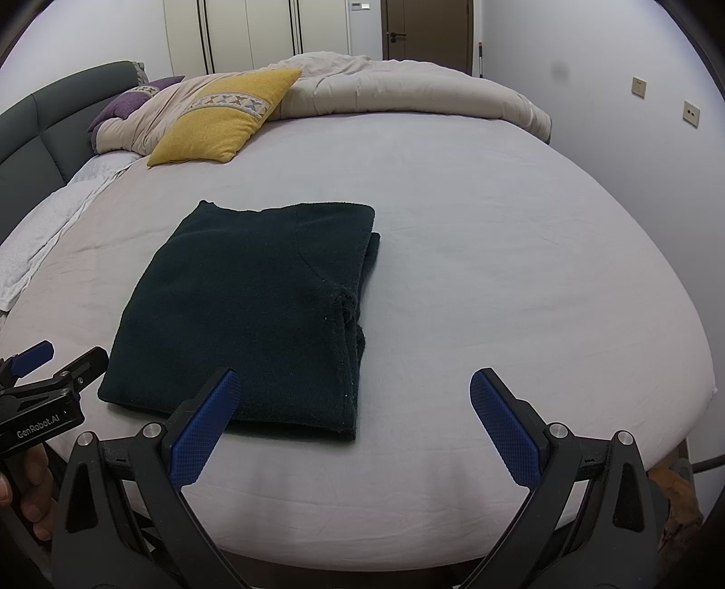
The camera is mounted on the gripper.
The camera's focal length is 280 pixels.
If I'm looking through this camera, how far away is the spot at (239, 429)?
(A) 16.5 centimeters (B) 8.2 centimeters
A
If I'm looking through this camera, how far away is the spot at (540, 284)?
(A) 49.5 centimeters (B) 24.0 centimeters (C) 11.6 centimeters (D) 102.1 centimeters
B
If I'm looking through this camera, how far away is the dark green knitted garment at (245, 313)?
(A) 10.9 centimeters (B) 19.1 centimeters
B
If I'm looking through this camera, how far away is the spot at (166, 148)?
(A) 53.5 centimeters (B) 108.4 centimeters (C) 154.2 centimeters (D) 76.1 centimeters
A
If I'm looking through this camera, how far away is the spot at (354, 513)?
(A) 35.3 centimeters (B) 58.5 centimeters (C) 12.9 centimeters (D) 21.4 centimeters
C
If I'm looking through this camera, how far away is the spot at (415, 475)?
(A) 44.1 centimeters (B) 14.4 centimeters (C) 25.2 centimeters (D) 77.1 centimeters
B
